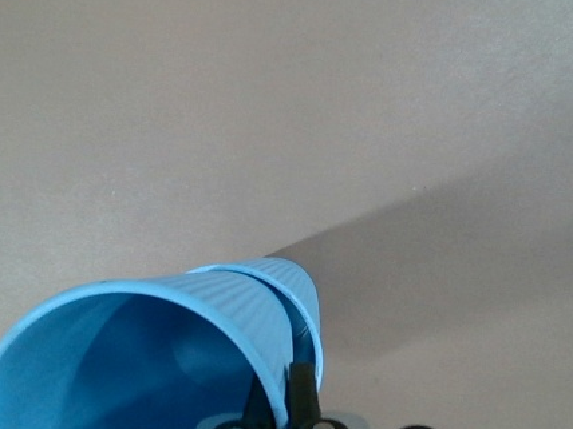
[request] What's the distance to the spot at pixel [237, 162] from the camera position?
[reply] 32.8 centimetres
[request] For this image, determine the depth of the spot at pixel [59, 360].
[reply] 16.5 centimetres
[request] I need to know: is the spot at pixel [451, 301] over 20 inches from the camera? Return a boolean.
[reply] false
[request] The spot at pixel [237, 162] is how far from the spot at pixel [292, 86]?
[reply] 5.8 centimetres
